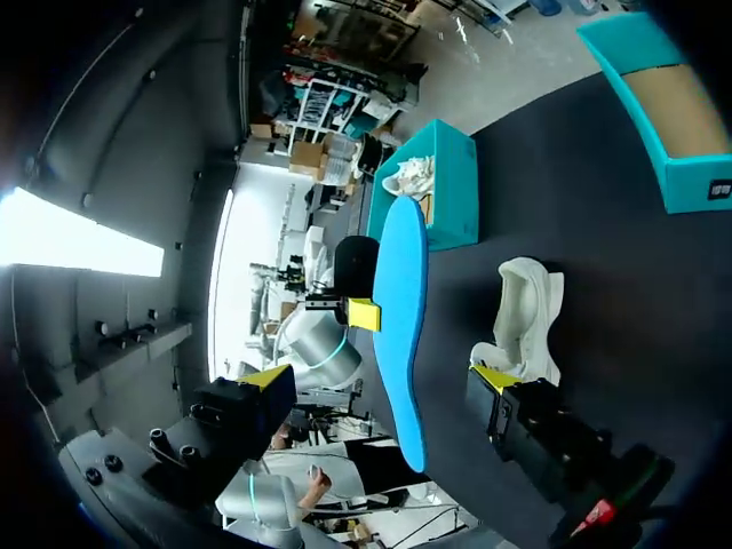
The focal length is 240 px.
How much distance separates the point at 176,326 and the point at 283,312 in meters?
2.168

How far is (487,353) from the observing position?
0.313 meters

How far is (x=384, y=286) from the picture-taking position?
19.5 centimetres

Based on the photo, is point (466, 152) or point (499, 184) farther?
point (466, 152)

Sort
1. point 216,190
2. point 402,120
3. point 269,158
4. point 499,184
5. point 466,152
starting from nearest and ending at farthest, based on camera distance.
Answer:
point 499,184
point 466,152
point 402,120
point 216,190
point 269,158

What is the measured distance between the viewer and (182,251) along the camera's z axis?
350.6 cm

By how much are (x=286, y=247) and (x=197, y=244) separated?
6.559 ft

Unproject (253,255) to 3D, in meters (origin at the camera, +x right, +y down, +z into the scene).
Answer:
(-2.498, -0.507, 4.189)

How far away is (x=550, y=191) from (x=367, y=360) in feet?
3.049

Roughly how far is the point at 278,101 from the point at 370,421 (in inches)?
156.36

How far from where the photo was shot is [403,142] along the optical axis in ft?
9.077

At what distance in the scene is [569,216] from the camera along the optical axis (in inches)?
12.46

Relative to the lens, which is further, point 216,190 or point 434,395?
point 216,190

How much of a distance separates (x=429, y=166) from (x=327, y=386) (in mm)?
603

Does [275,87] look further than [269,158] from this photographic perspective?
No

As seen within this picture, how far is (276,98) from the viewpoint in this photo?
2.306 metres

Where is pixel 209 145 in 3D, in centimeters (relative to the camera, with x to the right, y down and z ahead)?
(-358.5, -283.4, 345.0)

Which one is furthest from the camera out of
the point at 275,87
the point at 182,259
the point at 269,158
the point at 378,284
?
the point at 269,158

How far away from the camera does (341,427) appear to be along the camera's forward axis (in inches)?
138.08

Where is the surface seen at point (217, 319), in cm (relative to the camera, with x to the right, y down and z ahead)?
(-322.4, 74.8, 389.6)

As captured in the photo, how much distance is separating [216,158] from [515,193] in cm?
555.7

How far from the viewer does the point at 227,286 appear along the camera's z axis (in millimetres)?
3988

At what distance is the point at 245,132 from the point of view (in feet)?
12.285
